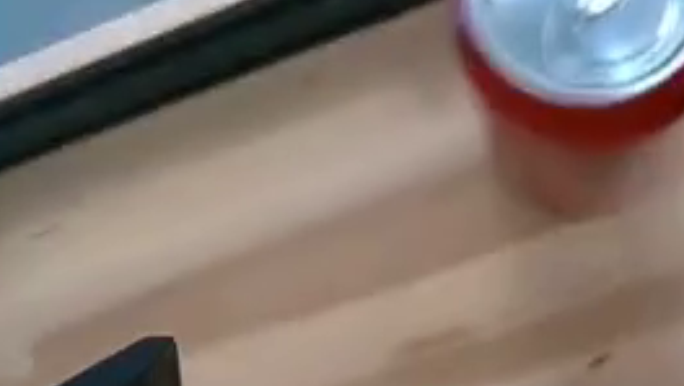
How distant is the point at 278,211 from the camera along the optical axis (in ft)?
1.04

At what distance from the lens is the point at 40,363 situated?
33.2cm

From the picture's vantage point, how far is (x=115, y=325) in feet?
1.07

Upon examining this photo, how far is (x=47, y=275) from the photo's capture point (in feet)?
1.11

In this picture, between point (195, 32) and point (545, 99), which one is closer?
point (545, 99)

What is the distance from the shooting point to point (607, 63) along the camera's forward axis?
0.586 feet

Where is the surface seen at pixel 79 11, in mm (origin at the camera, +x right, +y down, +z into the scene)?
(-412, -285, 1367)

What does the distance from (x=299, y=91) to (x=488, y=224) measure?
3.48 inches

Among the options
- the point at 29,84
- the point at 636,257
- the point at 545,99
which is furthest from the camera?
the point at 29,84

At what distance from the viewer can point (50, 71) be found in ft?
1.11

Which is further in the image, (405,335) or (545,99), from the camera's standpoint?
(405,335)

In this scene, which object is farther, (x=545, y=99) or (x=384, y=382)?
(x=384, y=382)

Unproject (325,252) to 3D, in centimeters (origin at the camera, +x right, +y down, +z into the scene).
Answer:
(-0.6, 2.2, 31.1)

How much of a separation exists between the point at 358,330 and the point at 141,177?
0.11 m

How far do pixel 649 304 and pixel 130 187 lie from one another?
0.20 metres

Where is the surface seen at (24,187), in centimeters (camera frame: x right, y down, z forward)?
(-12.7, -0.2, 34.7)

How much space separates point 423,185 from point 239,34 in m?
0.09

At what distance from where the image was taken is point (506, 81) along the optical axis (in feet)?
0.60

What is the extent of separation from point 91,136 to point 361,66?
11.2 cm

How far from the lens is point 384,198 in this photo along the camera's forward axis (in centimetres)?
30.9

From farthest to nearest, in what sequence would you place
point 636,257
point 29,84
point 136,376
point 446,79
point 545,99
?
1. point 29,84
2. point 446,79
3. point 636,257
4. point 545,99
5. point 136,376

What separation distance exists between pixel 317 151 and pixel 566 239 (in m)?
0.10

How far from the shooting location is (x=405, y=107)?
1.025ft
